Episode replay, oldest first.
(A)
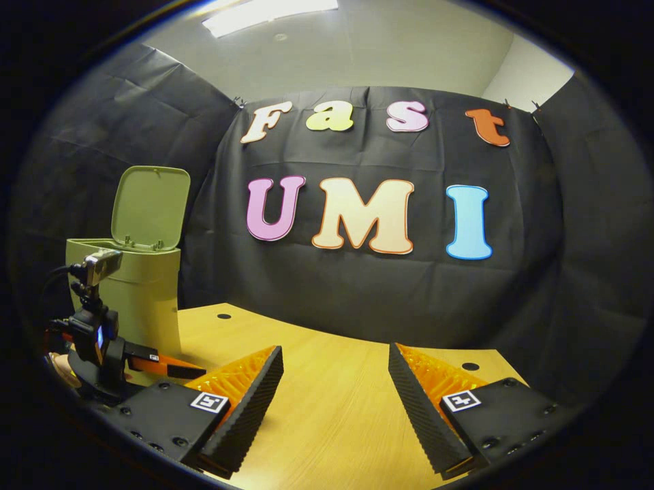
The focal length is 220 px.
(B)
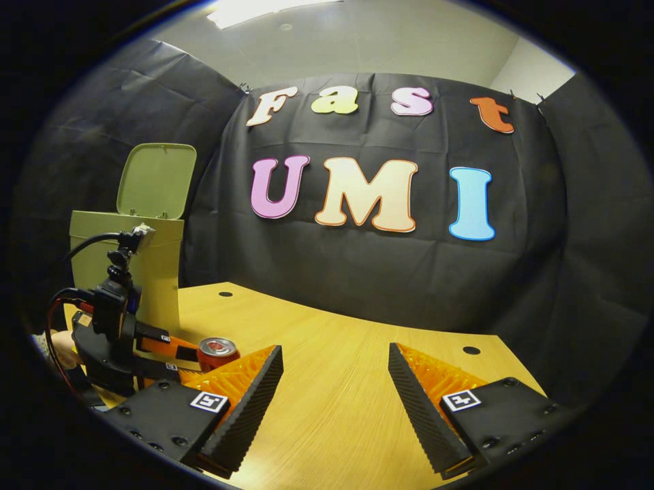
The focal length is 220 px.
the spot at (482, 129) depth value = 59 cm
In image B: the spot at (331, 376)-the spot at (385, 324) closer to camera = The spot at (331, 376)
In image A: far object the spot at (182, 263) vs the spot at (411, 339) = The spot at (182, 263)
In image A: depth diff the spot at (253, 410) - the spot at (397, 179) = -65 cm
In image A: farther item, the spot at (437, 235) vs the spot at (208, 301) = The spot at (208, 301)
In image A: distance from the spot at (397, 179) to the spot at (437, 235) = 25 cm
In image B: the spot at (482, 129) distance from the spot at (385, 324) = 90 cm
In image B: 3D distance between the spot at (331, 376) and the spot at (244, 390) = 32 cm
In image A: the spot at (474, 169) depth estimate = 63 cm
